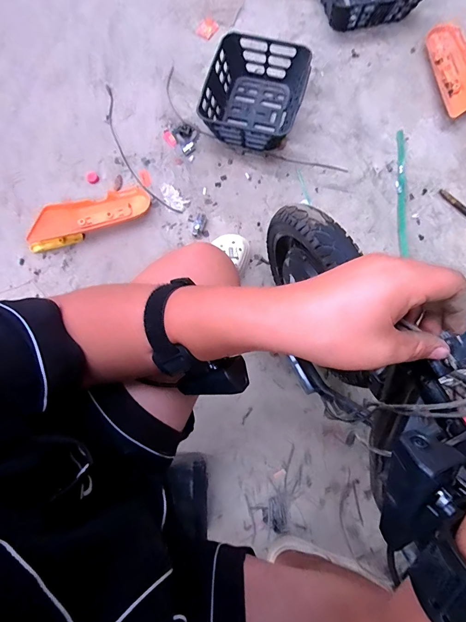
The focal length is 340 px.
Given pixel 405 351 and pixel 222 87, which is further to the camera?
pixel 222 87

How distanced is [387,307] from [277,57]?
1.18 m

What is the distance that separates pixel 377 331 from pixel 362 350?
17 mm

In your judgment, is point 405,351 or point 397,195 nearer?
point 405,351

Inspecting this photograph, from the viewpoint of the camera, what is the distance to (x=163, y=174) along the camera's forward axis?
3.404 feet

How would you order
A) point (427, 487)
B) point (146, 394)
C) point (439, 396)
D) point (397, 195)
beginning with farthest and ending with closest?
1. point (397, 195)
2. point (146, 394)
3. point (439, 396)
4. point (427, 487)

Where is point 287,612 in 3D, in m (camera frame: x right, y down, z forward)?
(0.059, 0.327, 0.370)

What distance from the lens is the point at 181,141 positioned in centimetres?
105.7

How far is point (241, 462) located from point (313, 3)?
154.7cm

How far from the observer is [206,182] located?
103.0 cm

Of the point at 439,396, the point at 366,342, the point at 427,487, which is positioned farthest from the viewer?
the point at 439,396

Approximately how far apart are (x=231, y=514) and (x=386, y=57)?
149.7cm

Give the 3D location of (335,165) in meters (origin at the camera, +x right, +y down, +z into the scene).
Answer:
(0.316, -0.449, 1.054)

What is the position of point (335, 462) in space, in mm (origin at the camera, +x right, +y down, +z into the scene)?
(256, 379, 855)

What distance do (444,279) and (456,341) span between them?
7.7cm

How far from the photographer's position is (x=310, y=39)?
1198mm

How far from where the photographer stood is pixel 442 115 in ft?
3.56

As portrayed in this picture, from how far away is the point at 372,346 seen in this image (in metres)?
0.23

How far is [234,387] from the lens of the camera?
0.32m

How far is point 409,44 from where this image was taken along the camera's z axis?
1161 millimetres

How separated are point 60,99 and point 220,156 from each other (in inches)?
21.01

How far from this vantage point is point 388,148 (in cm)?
106.3

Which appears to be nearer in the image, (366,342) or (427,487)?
(427,487)
